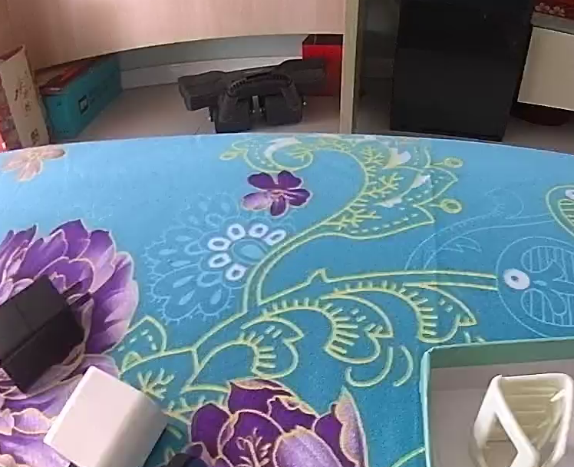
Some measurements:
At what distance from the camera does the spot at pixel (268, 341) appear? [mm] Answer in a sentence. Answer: The distance between the lens and the spot at pixel (268, 341) is 221 mm.
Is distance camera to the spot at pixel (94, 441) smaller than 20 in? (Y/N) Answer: Y
